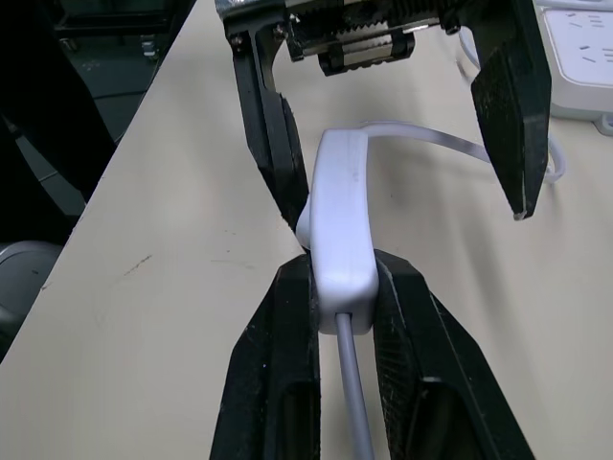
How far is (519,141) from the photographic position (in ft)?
0.359

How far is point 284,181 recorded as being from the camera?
11.1 centimetres

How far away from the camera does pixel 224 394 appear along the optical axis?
6.0cm

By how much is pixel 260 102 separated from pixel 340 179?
0.044 metres

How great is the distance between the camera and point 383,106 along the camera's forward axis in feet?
0.819

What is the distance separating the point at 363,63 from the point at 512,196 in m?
0.079

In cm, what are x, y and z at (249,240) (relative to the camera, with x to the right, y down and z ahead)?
(-2.6, 0.5, 19.1)

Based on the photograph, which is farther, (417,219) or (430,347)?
(417,219)

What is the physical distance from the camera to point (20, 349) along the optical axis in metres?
0.162

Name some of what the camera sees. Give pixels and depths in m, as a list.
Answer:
- switch (341,225): 0.084 m

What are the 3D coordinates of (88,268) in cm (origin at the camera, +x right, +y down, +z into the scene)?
(-10.4, 1.9, 18.3)

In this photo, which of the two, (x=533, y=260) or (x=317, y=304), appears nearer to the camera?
(x=317, y=304)

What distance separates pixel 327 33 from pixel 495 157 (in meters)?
0.075

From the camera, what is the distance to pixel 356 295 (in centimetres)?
7.7

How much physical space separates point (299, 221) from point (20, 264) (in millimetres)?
276

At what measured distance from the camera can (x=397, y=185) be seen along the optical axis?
0.695 ft

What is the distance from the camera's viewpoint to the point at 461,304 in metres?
0.173

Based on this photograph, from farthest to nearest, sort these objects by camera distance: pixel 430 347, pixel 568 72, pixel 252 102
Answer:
1. pixel 568 72
2. pixel 252 102
3. pixel 430 347
